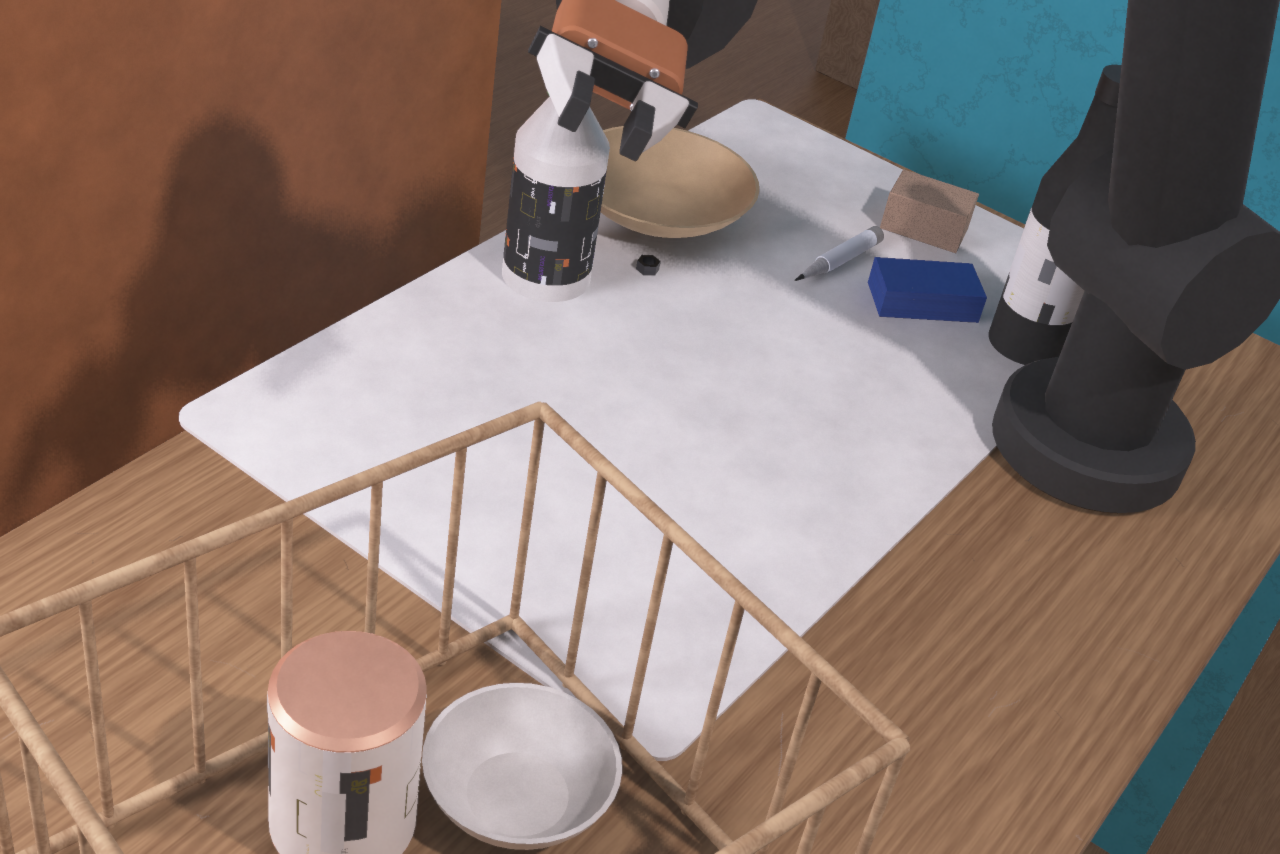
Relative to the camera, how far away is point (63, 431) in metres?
1.441

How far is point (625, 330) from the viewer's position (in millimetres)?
1198

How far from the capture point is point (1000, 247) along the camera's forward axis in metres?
1.361

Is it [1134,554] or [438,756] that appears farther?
[1134,554]

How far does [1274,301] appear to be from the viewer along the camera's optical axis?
1046mm

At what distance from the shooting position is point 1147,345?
3.418 feet

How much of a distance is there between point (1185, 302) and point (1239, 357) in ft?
1.073

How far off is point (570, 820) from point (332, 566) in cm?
23.2

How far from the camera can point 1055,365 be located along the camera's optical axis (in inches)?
46.44

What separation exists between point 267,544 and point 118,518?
0.300ft

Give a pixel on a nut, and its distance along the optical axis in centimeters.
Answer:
(648, 265), 125.2 centimeters

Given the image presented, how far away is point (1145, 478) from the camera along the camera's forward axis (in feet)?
3.595

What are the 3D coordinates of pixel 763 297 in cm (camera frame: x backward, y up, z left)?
(-125.6, 10.0, -9.5)

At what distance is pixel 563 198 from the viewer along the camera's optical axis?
1.154 metres

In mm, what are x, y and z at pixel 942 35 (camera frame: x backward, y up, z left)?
(-1633, 393, -304)

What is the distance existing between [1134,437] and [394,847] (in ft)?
1.909

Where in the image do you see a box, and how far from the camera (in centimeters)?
[929,211], 133.1 centimeters

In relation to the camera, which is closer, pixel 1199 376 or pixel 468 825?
pixel 468 825

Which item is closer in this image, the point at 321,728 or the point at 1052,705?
the point at 321,728
